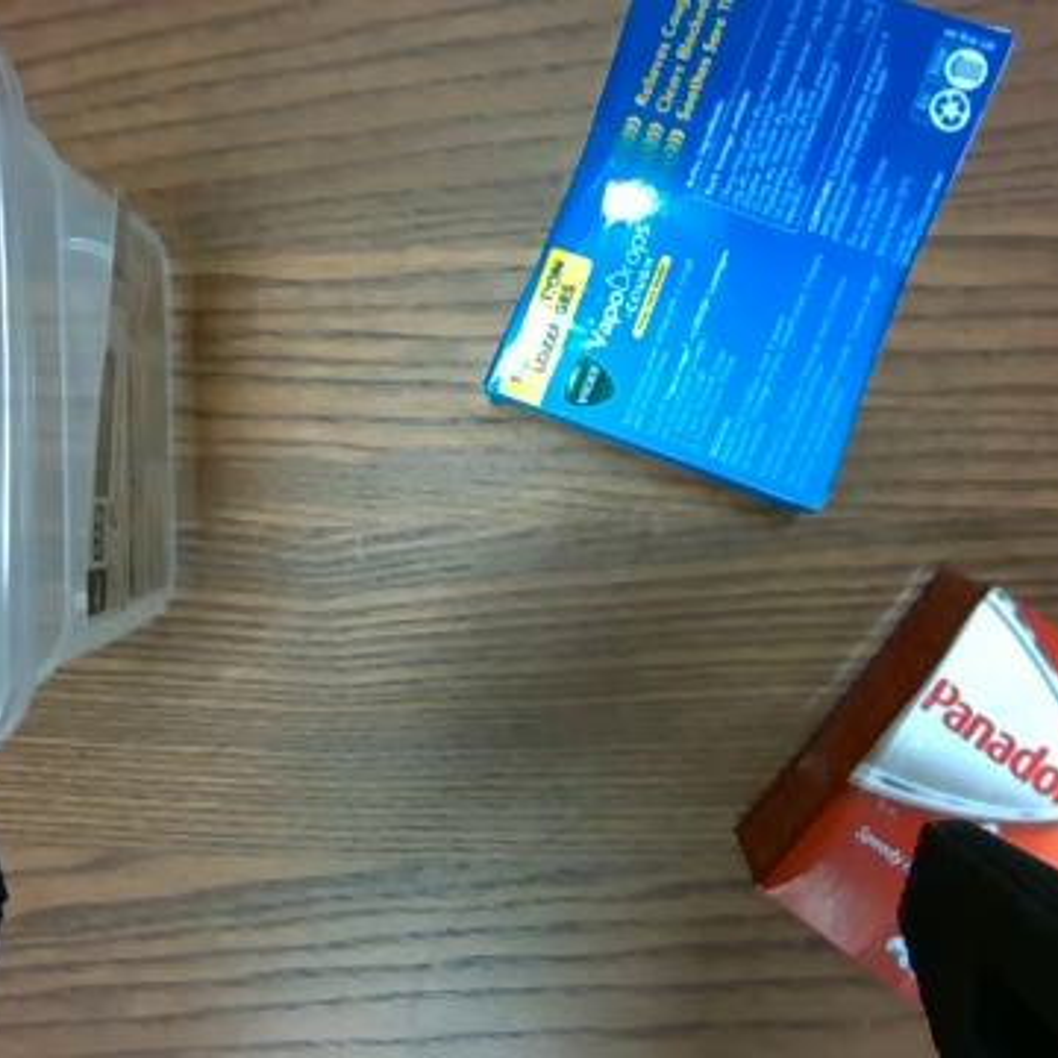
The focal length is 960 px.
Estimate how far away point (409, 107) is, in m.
0.249
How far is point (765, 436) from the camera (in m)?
0.214
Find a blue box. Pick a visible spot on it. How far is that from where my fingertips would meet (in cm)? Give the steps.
Where the fingertips would meet: at (436, 874), depth: about 9.5 cm
Blue box: at (789, 113), depth: about 20.9 cm
Ahead = object depth - fingertip depth = 20.9 - 9.5 = 11.4 cm
Right of the fingertips: about 7.8 cm
Down from the fingertips: about -12.6 cm
Total distance = sqrt(ahead^2 + right^2 + down^2) = sqrt(11.4^2 + 7.8^2 + (-12.6)^2) = 18.7 cm
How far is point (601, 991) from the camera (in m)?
0.255
